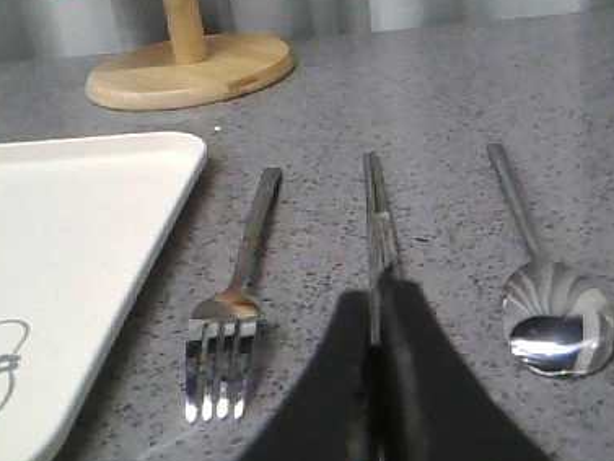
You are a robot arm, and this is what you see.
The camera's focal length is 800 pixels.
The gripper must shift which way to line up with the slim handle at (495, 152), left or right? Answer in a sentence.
To line up with the slim handle at (495, 152), the gripper must shift right.
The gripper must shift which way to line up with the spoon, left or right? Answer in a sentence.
To line up with the spoon, the gripper must shift right.
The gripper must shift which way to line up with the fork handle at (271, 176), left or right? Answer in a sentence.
To line up with the fork handle at (271, 176), the gripper must shift left.
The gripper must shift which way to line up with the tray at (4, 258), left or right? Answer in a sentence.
To line up with the tray, the gripper must shift left.
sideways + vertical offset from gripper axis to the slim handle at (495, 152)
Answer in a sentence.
It's 62 mm right and 86 mm down in the gripper's frame.
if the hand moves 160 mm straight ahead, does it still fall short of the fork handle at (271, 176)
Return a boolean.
True
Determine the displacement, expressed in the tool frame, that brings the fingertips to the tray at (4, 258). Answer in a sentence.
Move the gripper 165 mm left, 110 mm down and 216 mm forward.
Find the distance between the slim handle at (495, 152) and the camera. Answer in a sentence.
From where the picture was taken, the slim handle at (495, 152) is about 412 mm away.
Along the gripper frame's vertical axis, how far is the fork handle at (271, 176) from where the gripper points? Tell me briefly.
The gripper should go 98 mm down.
